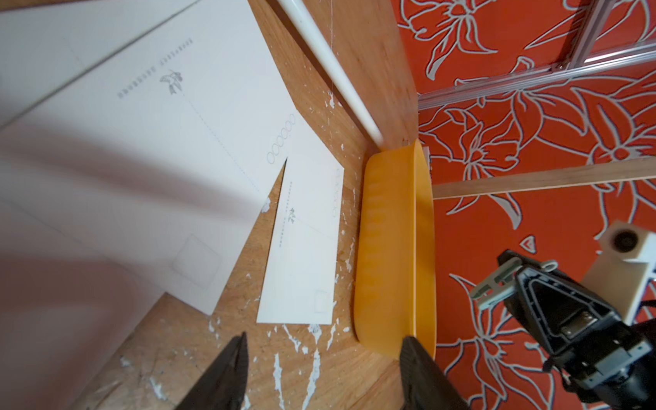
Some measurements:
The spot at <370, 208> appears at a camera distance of 30.0 cm.
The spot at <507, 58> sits 70.7 cm from the camera.
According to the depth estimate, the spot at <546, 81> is 72.9 cm from the camera.
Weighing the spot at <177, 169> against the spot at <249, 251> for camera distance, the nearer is the spot at <177, 169>.
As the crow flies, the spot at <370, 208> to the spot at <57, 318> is 25.9 cm.
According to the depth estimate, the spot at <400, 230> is 26.8 cm from the camera.
